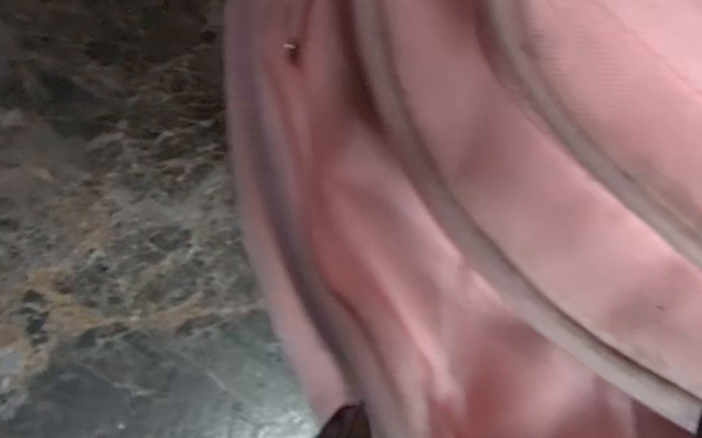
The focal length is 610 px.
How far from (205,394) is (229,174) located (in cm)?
5.2

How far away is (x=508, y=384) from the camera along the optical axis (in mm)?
137

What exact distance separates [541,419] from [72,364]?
0.11 m

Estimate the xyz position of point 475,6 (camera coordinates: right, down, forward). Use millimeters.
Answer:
(23, -37, 109)

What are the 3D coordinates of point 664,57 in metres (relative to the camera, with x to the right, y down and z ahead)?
(0.063, -0.030, 0.111)

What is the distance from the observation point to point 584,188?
0.12m

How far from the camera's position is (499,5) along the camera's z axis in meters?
0.11

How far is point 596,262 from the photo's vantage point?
125 millimetres

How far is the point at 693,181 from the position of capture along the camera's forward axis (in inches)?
4.67

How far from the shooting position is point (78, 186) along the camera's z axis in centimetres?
16.4

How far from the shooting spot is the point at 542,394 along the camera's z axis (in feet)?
0.45

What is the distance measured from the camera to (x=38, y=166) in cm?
16.2

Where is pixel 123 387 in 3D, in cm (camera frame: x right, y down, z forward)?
(-5.0, 3.5, 17.6)

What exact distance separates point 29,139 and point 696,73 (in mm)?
147

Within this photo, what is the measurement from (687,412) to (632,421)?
0.51 inches

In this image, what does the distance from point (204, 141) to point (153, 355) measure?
0.05m

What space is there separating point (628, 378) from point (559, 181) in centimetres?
4.7

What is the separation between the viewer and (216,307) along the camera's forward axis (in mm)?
175

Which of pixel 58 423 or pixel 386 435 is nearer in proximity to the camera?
pixel 386 435
